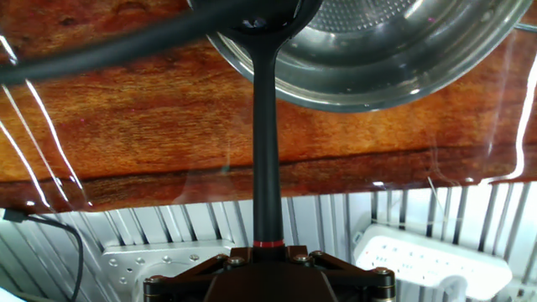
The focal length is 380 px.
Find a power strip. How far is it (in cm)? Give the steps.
Position in the image: (425, 260)
Endpoints: (358, 242), (507, 284)
Size in pixels = sqrt((507 - 358)**2 + (284 - 242)**2) = 155 px
Physical size ~ 24.7 cm
Distance = focal length * physical size / size in pixels = 380 * 24.7 / 155 = 60.6 cm
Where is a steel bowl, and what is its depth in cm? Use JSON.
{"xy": [381, 50], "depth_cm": 39.1}
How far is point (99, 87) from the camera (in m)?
0.462
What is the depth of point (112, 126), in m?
0.493
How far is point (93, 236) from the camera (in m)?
0.612
